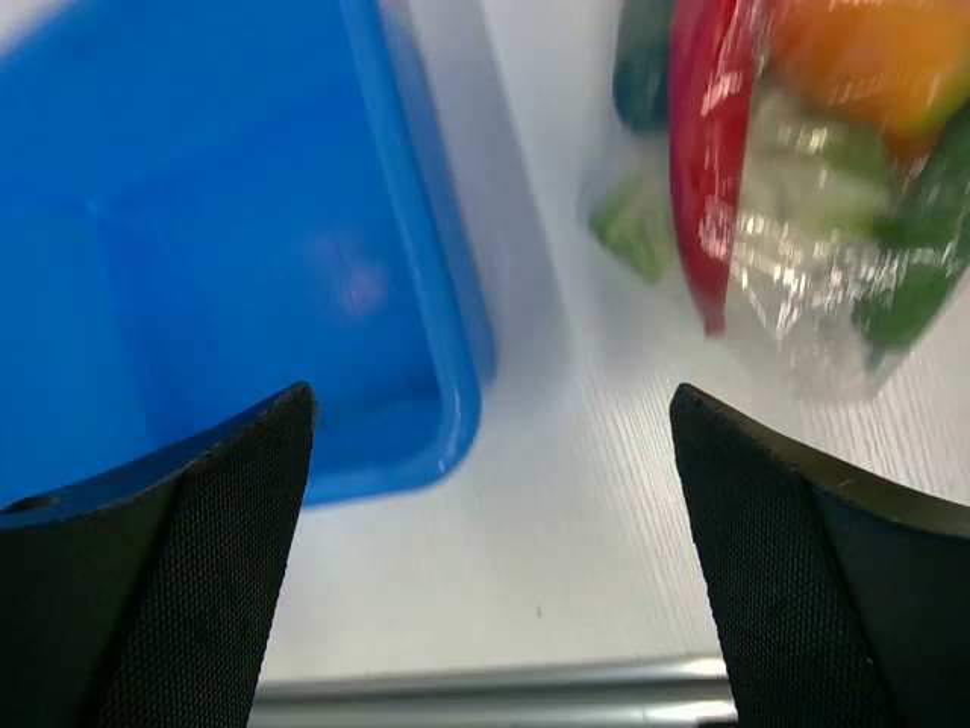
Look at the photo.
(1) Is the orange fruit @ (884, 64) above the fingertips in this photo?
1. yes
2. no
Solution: 1
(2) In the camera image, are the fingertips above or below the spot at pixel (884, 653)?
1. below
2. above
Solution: 2
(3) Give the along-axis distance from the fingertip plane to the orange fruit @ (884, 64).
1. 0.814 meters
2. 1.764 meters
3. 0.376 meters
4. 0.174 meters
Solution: 4
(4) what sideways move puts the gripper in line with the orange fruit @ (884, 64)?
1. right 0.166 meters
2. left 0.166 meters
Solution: 1
